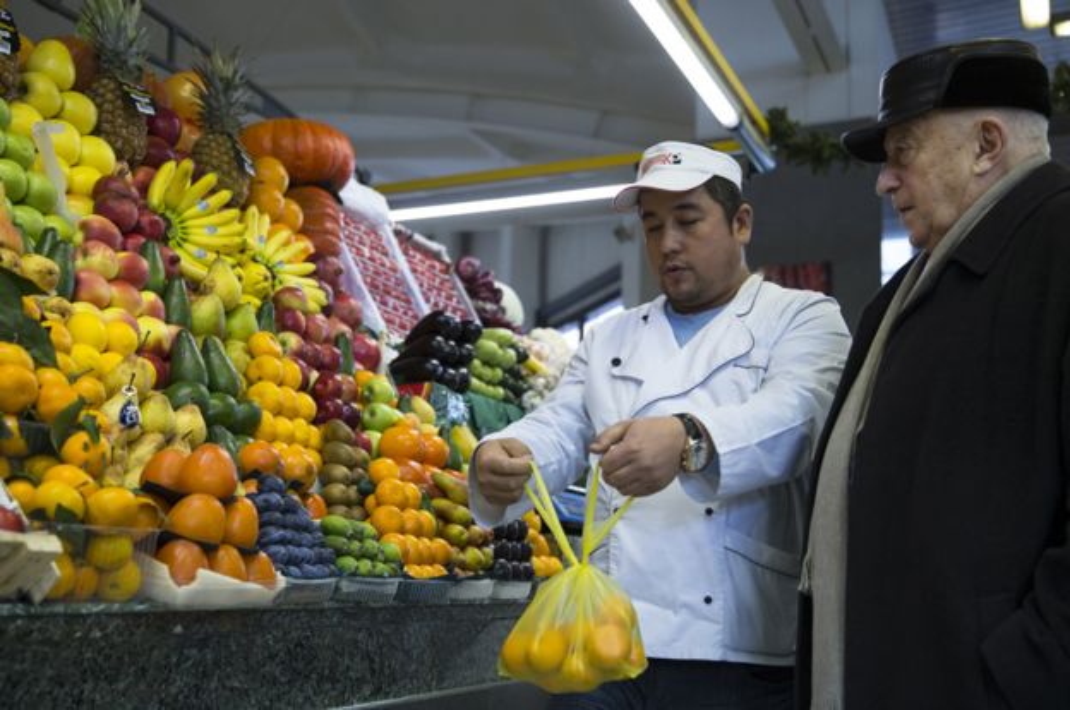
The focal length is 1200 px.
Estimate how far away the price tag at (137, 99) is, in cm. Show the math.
Opposite edges: (128, 83), (149, 117)
Physical span ≈ 12.3 cm
Apparent span = √((149 − 128)² + (117 − 83)²) = 40 px
Distance from the camera = focal length × physical span ÷ apparent span = 1200 × 12.3 ÷ 40 = 369.0 cm
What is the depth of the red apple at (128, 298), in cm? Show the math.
Opposite edges: (110, 282), (138, 315)
Physical span ≈ 11.0 cm
Apparent span = √((138 − 110)² + (315 − 282)²) = 43 px
Distance from the camera = focal length × physical span ÷ apparent span = 1200 × 11.0 ÷ 43 = 307.0 cm
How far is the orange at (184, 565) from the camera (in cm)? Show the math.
Opposite edges: (165, 542), (194, 581)
Physical span ≈ 9.0 cm
Apparent span = √((194 − 165)² + (581 − 542)²) = 49 px
Distance from the camera = focal length × physical span ÷ apparent span = 1200 × 9.0 ÷ 49 = 220.4 cm
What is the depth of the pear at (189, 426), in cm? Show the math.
Opposite edges: (190, 404), (190, 447)
Physical span ≈ 10.4 cm
Apparent span = 447 − 404 = 43 px
Distance from the camera = focal length × physical span ÷ apparent span = 1200 × 10.4 ÷ 43 = 290.2 cm
